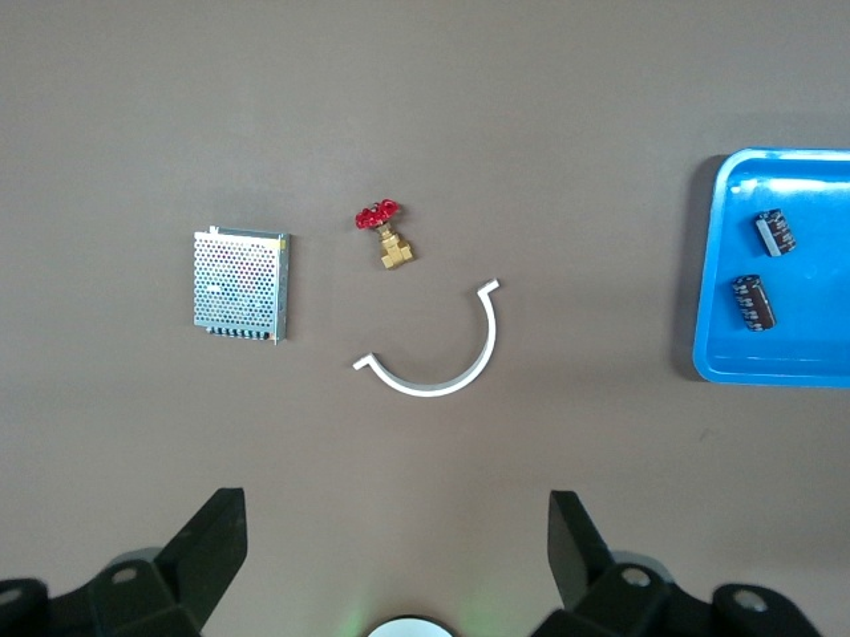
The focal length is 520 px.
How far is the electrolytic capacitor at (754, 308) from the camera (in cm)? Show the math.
Real size ≈ 6.6 cm
Edges: (743, 276), (763, 330)
Size in the image = √((763 - 743)² + (330 - 276)²) = 58 px
Distance = focal length × real size / size in the image = 520 × 6.6 / 58 = 59.2 cm
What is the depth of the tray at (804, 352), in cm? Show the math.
Real size ≈ 26.5 cm
Edges: (771, 149), (771, 384)
Size in the image = 384 - 149 = 235 px
Distance = focal length × real size / size in the image = 520 × 26.5 / 235 = 58.6 cm
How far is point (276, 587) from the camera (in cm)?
70.9
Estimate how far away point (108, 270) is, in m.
0.634
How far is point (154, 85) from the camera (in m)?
0.590
